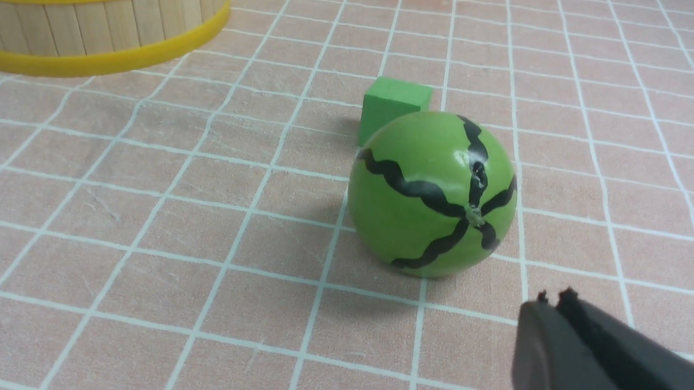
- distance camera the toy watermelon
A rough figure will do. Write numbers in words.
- Nine inches.
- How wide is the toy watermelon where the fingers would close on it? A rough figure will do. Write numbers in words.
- Three inches.
